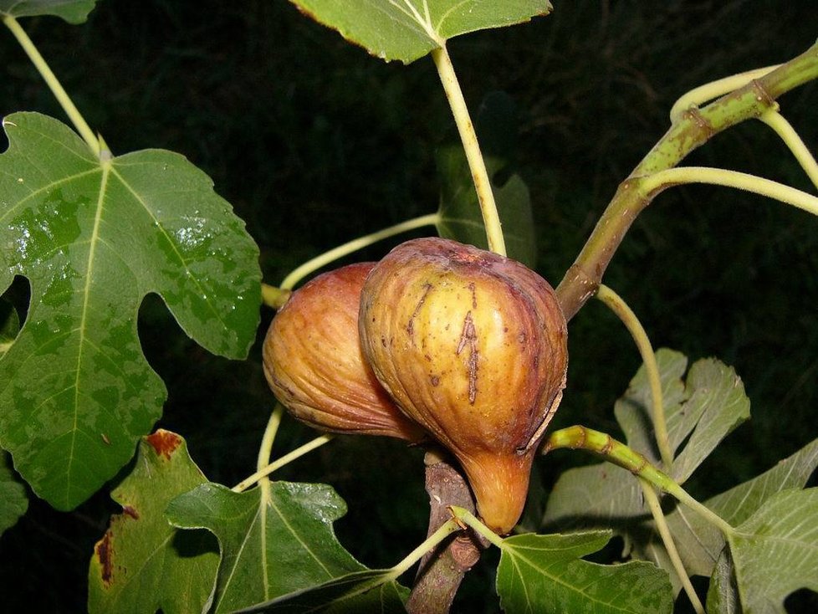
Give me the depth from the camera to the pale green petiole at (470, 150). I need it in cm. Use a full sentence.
From the lens, the pale green petiole at (470, 150) is about 34.0 centimetres away.

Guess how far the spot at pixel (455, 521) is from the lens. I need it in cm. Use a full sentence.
From the viewpoint of this photo, the spot at pixel (455, 521) is 32.2 centimetres away.

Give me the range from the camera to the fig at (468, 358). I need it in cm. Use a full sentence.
From the lens, the fig at (468, 358) is about 30.0 centimetres away.

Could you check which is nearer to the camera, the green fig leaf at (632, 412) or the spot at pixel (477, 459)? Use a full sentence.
Measured from the camera, the closer of the green fig leaf at (632, 412) and the spot at pixel (477, 459) is the spot at pixel (477, 459).

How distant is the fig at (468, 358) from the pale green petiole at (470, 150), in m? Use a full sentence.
The real-world distance between the pale green petiole at (470, 150) and the fig at (468, 358) is approximately 0.062 metres.

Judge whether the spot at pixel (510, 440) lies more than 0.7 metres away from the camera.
No.

